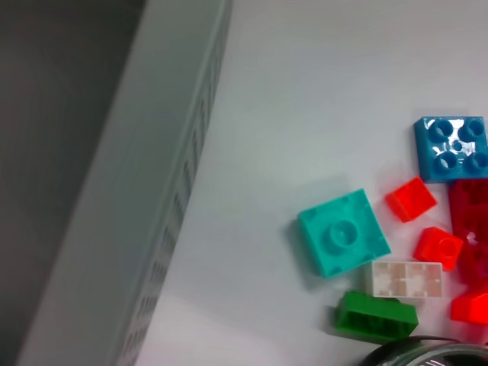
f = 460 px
Of the blue block at [345, 236] and the red block at [412, 198], the more compact one in real life is the red block.
Vertical direction of the small pale block at [417, 280] from the red block at [412, 198] in the frame: down
To sit at the horizontal centre of the frame, the small pale block at [417, 280] should move left.
